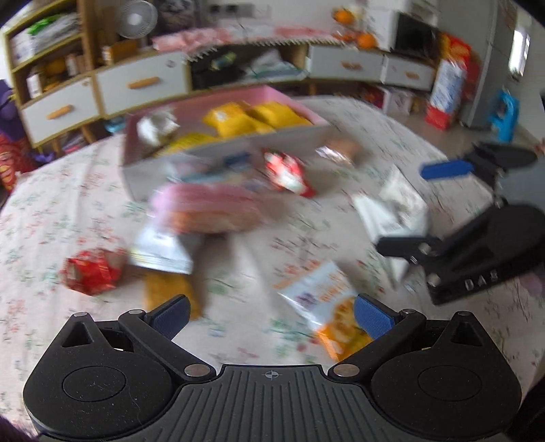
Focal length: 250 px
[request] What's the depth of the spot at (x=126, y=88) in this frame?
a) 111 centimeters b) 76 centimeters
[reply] b) 76 centimeters
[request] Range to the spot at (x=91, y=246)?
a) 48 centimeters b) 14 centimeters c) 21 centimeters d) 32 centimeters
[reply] c) 21 centimeters
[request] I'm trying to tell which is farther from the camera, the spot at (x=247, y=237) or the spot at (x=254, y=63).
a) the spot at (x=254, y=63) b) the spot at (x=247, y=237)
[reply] a) the spot at (x=254, y=63)
